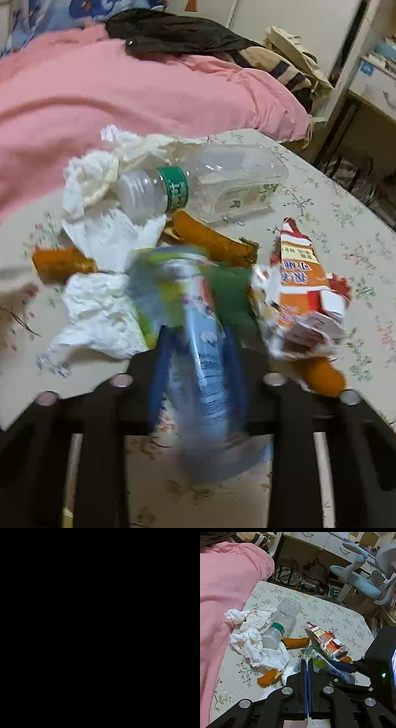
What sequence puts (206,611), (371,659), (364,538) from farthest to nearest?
(364,538) → (206,611) → (371,659)

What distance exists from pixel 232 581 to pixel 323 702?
41.1cm

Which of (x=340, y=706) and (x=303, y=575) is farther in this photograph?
(x=303, y=575)

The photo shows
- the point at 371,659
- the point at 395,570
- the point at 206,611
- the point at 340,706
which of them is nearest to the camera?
the point at 340,706

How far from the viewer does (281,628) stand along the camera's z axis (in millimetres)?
285

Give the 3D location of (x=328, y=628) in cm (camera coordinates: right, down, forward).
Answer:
(9.7, -0.6, 43.3)

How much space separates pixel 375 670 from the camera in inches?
4.46

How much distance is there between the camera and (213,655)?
214 mm

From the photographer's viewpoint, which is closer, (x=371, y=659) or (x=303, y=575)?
(x=371, y=659)

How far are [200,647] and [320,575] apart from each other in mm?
1686

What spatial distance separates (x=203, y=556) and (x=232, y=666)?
0.443 meters

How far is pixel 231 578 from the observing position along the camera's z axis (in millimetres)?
363

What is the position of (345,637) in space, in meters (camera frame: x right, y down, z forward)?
(0.157, 0.025, 0.431)

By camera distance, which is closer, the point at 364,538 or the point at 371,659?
the point at 371,659

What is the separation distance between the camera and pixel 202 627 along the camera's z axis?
0.203m

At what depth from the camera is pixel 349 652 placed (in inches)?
15.10

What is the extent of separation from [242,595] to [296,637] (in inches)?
8.41

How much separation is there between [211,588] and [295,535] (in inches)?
41.57

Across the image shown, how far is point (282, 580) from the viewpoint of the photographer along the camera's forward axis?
1479mm

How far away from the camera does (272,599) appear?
43.1 centimetres

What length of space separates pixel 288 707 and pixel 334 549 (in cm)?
136.3

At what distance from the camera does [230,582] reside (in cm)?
35.1

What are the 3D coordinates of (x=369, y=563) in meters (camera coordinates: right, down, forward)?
(0.621, -0.579, 0.957)
